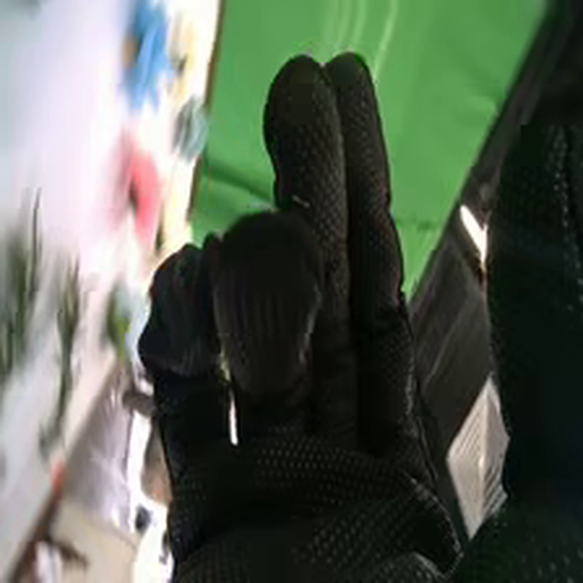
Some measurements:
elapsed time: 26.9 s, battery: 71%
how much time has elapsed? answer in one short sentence 26.9 s have elapsed.
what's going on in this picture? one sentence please a black, textured hand with some fingers stretched out and others curled is seen in front of a green surface, with blurry colourful shapes off to the left.
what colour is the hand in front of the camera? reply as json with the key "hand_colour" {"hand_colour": "black"}
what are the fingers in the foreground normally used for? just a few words gripping and holding things
Could you work out the distance between the spot at pixel (139, 162) and the pinkish-red flower at pixel (141, 183) (centimeters)? Round it. 1 centimetre
